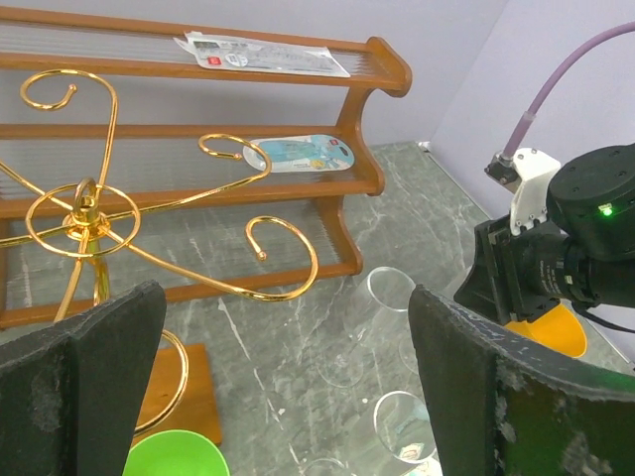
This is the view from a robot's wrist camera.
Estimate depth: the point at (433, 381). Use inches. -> Close to 4.8 in.
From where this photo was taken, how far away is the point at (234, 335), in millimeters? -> About 561 mm from the camera.
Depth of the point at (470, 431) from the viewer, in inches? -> About 3.7 in.
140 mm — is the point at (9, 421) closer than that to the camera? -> yes
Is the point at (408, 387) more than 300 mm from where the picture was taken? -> yes
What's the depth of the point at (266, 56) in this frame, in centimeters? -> Looks like 46.9 cm.
